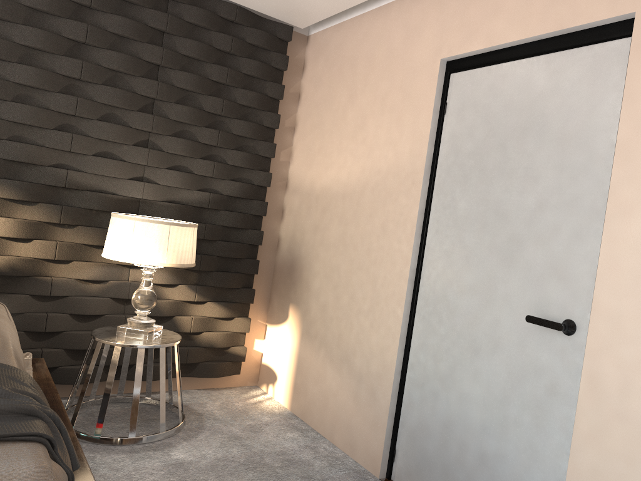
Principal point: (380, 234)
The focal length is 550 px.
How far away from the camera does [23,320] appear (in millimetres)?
2956

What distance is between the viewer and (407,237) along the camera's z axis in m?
2.75

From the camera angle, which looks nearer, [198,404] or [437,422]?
[437,422]

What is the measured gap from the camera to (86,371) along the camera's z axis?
10.3 feet

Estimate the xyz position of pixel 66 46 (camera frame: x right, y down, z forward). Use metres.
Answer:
(-1.69, -1.01, 2.96)

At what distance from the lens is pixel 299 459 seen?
281 centimetres

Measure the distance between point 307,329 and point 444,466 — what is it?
1314mm

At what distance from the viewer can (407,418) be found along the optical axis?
2686 mm

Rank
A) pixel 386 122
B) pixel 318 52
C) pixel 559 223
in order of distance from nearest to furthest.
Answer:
pixel 559 223 → pixel 386 122 → pixel 318 52

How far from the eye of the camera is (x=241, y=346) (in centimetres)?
374

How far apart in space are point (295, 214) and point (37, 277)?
5.02 feet

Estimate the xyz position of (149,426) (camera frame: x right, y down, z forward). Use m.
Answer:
(-1.24, 1.02, 2.95)

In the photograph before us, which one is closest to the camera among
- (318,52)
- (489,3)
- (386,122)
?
(489,3)

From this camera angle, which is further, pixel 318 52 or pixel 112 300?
pixel 318 52

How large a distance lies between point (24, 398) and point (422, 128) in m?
1.97

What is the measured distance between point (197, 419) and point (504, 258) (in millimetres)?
2010

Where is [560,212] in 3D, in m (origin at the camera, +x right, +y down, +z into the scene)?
(0.69, -0.09, 2.12)

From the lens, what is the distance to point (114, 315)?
322 cm

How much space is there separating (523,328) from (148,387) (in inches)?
89.0

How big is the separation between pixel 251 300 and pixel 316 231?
704 mm

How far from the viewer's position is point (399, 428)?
2726 millimetres

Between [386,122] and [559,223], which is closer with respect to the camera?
[559,223]

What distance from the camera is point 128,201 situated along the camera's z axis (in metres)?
3.23
